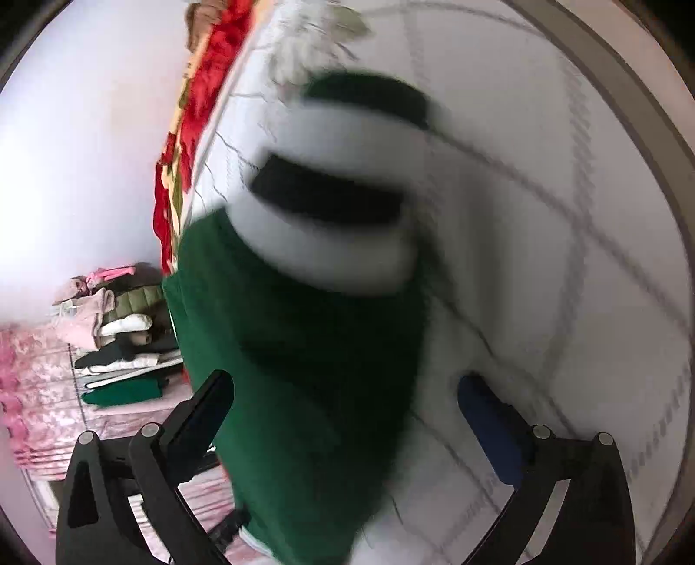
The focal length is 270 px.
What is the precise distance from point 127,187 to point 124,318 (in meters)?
0.817

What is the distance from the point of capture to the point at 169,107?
2.246 feet

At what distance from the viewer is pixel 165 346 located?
144.0cm

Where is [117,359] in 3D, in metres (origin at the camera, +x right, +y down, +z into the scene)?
(-1.411, 0.404, 1.193)

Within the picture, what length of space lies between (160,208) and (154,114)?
16.43 inches

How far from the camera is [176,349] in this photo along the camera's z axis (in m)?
1.502

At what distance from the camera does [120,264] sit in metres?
1.380

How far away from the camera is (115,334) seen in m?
1.222

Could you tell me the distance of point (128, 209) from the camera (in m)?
1.050

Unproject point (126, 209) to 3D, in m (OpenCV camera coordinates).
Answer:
(-1.174, -0.463, 1.035)

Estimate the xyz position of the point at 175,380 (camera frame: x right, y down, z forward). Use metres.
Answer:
(-1.115, 0.568, 1.463)

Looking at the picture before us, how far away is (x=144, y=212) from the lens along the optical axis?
1.144m

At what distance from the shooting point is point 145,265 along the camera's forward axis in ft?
5.113

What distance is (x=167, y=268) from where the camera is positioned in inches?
34.35

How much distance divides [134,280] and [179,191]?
1.486 metres

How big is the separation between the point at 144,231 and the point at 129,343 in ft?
2.321
